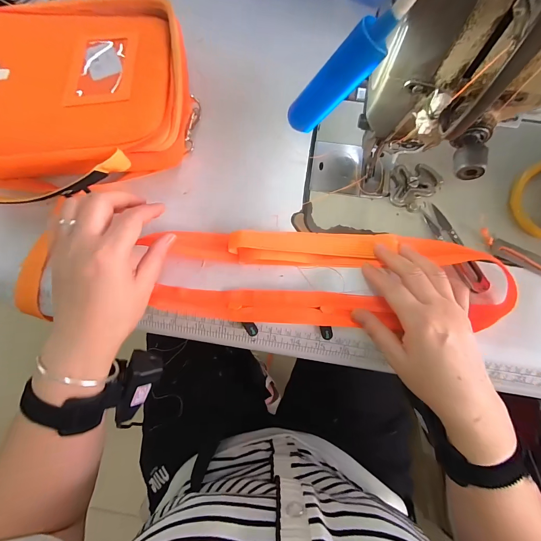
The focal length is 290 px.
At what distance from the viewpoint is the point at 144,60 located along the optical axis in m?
0.296

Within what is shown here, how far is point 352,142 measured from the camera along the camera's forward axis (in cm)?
34.1

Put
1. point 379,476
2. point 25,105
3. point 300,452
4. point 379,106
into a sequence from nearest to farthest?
point 379,106 → point 25,105 → point 300,452 → point 379,476

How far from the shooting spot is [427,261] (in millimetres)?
275

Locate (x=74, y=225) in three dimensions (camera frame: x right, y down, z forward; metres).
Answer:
(-0.150, -0.034, 0.225)

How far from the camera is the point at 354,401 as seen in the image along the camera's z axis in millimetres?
429

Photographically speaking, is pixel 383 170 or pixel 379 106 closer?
pixel 379 106

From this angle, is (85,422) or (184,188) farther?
(184,188)

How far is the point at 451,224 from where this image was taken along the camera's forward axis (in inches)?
12.40

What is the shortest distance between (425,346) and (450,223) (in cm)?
15.4

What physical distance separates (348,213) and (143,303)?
223 mm

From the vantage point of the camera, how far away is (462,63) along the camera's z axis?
0.529 ft

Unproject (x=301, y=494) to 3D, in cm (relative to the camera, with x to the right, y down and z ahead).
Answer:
(2.5, 18.2, 23.8)

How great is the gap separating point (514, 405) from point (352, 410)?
66.4cm

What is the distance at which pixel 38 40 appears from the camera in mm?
305

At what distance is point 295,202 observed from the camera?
0.322 meters

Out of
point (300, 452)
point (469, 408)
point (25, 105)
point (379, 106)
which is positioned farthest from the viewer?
point (300, 452)

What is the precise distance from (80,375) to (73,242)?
0.109m

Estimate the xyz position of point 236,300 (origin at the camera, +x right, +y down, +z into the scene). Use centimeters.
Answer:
(-3.4, 3.0, 28.9)

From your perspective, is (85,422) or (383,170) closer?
(85,422)

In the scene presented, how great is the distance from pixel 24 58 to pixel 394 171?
0.404 metres

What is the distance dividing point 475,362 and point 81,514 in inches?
15.51

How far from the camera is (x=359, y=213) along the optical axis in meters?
0.318
